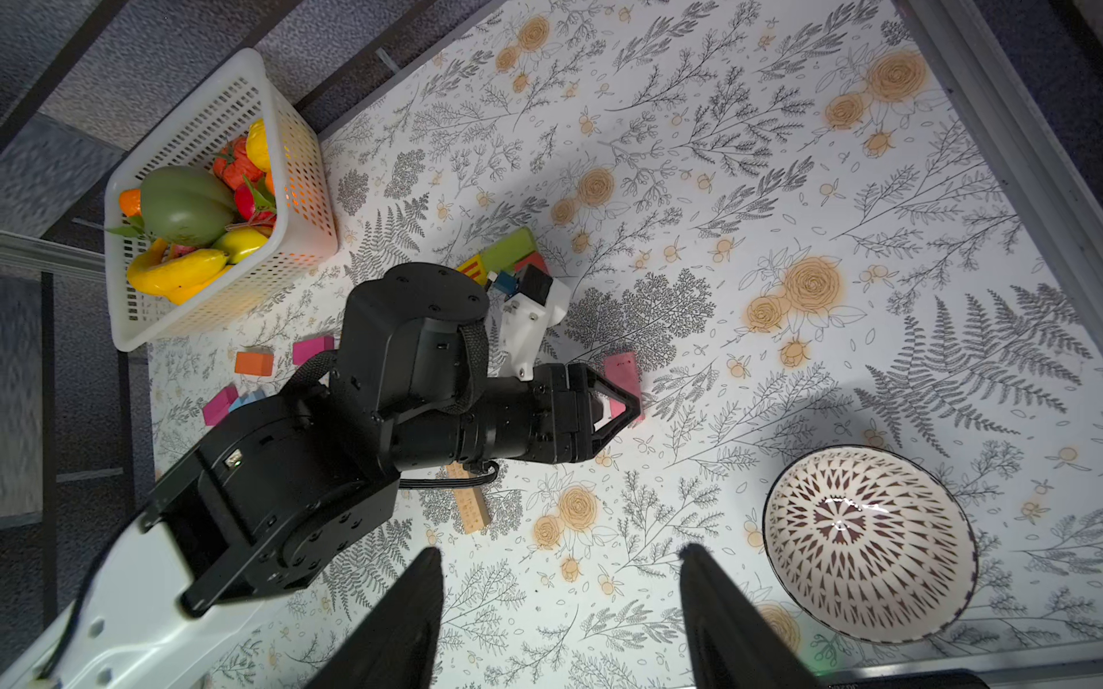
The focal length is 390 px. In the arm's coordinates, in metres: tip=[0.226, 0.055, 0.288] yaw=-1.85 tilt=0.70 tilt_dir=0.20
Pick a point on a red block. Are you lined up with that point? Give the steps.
Red block: pixel (622, 371)
Spot straight below the gripper: (669, 451)
Offset right in the picture ≈ -0.042 m
Offset up in the picture ≈ 0.069 m
Picture right, in the arm's axes = (cos(yaw), sin(yaw)) = (cos(-1.85), sin(-1.85)) = (-0.276, -0.961)
Picture up, in the arm's axes = (-sin(yaw), cos(yaw)) = (0.961, -0.276)
Move = offset right × picture right + offset up × picture up = -0.042 × (-0.276, -0.961) + 0.069 × (0.961, -0.276) = (0.078, 0.021) m
New position = tip + move = (0.226, 0.055) + (0.078, 0.021) = (0.304, 0.076) m
Length of the move = √(0.078² + 0.021²) = 0.081 m
Lined up (within 0.02 m)? 0.081 ≥ 0.02, so no
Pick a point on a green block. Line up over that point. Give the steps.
Green block: pixel (511, 247)
Spot straight below the gripper: (669, 451)
Offset right in the picture ≈ -0.157 m
Offset up in the picture ≈ 0.196 m
Picture right, in the arm's axes = (cos(yaw), sin(yaw)) = (cos(-1.85), sin(-1.85)) = (-0.276, -0.961)
Picture up, in the arm's axes = (-sin(yaw), cos(yaw)) = (0.961, -0.276)
Move = offset right × picture right + offset up × picture up = -0.157 × (-0.276, -0.961) + 0.196 × (0.961, -0.276) = (0.232, 0.097) m
New position = tip + move = (0.226, 0.055) + (0.232, 0.097) = (0.458, 0.152) m
Length of the move = √(0.232² + 0.097²) = 0.251 m
Lined up before moving (within 0.02 m)? 0.251 ≥ 0.02, so no
